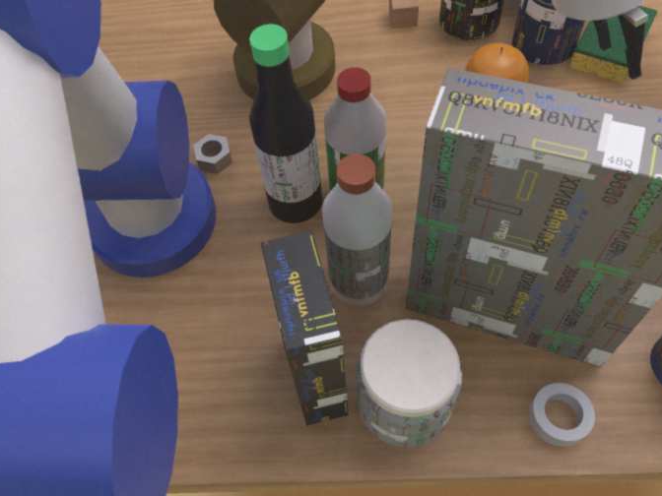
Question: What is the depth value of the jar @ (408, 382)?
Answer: 52.0 cm.

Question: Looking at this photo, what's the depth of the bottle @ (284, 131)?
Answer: 59.2 cm.

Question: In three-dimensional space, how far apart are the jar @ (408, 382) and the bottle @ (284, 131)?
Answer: 24.2 cm.

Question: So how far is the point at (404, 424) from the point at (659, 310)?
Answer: 29.0 cm.

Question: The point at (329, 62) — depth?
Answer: 79.1 cm.

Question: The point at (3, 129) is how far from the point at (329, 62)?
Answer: 51.0 cm.

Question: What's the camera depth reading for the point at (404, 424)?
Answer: 52.7 cm.

